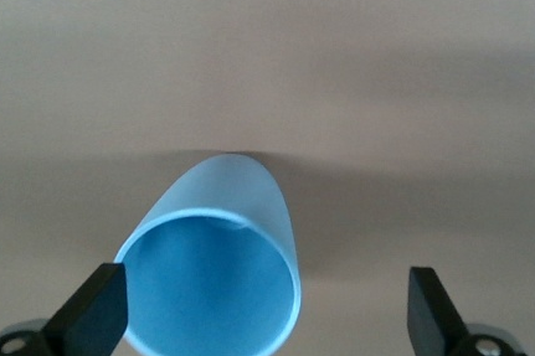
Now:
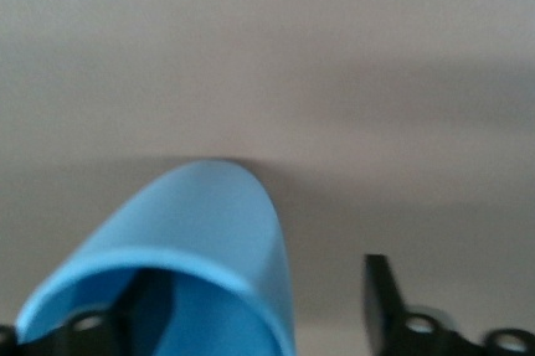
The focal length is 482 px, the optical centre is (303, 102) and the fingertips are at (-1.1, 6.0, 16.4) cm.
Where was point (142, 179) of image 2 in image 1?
[170, 172]
